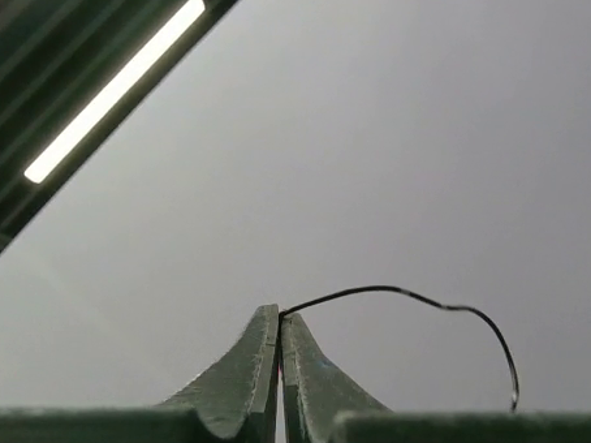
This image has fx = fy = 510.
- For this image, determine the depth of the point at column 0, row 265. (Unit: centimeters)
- 69.1 cm
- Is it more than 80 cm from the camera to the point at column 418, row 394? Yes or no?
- no
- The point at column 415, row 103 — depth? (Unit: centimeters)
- 72.9 cm
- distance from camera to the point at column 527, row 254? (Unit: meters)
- 0.656 m
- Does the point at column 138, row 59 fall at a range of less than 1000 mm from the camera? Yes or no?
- no
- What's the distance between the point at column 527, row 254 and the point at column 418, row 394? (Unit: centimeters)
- 22.8 cm
